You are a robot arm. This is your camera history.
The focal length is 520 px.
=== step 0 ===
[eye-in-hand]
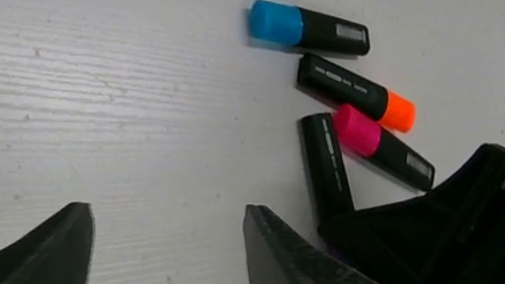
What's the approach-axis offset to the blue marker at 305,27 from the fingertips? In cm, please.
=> 20.1 cm
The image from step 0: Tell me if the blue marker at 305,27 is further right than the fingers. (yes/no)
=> Yes
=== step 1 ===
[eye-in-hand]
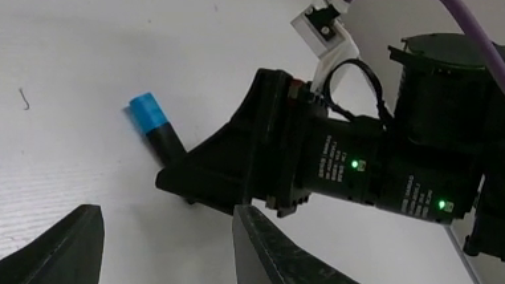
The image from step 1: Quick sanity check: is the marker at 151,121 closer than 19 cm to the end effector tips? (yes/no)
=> No
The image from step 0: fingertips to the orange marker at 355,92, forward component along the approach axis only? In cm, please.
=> 18.1 cm
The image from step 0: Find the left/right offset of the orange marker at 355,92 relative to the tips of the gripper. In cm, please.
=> Right by 12.5 cm
